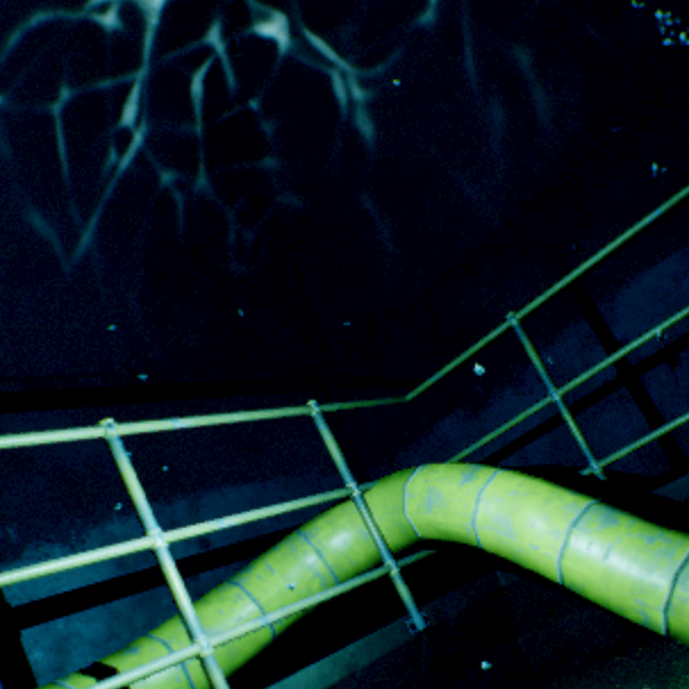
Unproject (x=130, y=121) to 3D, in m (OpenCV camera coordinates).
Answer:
(-1.33, -1.35, 5.05)

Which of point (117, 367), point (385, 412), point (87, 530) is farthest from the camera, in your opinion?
point (385, 412)

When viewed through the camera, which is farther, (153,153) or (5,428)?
(153,153)

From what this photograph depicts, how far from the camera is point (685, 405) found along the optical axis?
4.87 m

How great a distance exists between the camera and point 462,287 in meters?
5.92

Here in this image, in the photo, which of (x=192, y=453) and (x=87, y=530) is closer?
(x=87, y=530)

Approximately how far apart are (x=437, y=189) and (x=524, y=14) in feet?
4.17

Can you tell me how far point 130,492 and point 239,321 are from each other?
10.1ft

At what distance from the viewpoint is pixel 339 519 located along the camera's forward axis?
3855 mm

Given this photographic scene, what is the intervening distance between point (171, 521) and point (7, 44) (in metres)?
2.80

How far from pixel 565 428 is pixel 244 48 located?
347 centimetres

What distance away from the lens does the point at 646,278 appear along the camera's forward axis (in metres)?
5.06

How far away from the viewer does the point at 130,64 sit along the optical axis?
490 cm

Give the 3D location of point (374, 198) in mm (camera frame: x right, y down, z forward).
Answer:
(259, -1082, 6013)

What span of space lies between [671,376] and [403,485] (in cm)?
238

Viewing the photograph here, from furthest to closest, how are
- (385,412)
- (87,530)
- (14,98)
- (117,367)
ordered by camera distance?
(385,412) → (117,367) → (14,98) → (87,530)

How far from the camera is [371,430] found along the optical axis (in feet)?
21.6

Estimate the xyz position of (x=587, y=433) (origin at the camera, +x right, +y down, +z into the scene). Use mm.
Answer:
(1836, 688, 5309)

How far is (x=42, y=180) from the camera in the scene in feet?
15.5

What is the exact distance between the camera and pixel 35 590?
383 cm

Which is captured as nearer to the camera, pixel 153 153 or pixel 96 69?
pixel 96 69

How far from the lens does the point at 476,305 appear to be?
5.87 meters

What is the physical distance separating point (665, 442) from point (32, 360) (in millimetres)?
4183
